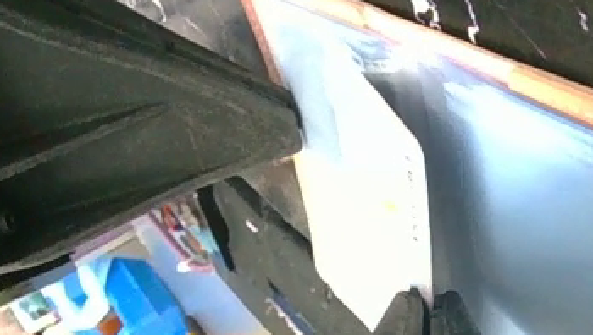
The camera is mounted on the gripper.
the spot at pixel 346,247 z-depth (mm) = 200
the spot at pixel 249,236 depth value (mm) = 372
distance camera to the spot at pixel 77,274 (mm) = 853
